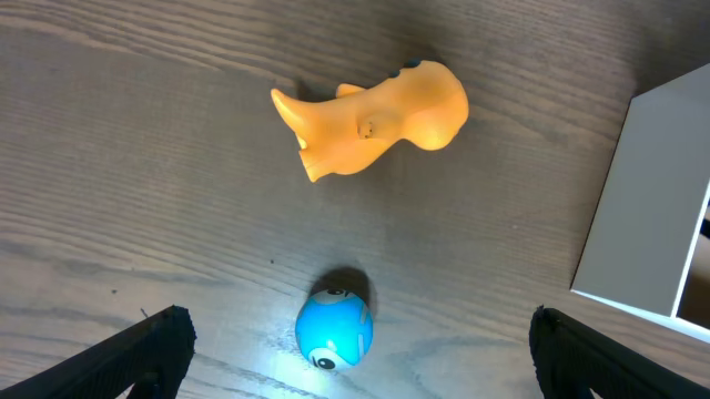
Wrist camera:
If you read the image row by row starting at the bottom edge, which of the blue ball @ (334, 321) or the yellow toy @ (413, 109) comes up first? the blue ball
Which of the blue ball @ (334, 321) or the yellow toy @ (413, 109) survives longer if the picture is cropped upward from its bottom? the yellow toy
